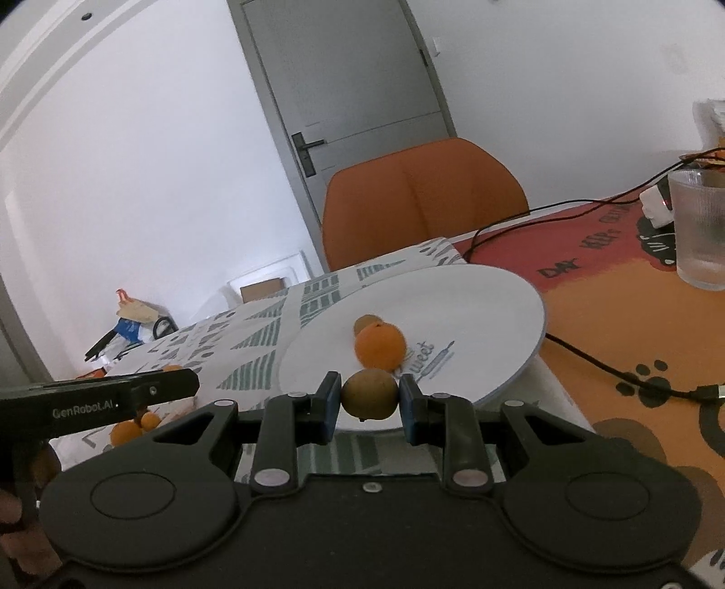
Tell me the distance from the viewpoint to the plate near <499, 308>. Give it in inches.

Approximately 10.1 in.

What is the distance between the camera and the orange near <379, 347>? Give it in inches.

10.0 in from the camera.

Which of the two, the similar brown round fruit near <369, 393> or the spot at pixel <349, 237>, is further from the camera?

Probably the spot at pixel <349, 237>.

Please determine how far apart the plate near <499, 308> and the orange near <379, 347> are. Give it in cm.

~10.0 cm

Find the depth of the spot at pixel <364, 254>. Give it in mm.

Around 733 mm.

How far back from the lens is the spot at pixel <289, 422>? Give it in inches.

Approximately 3.1 in.

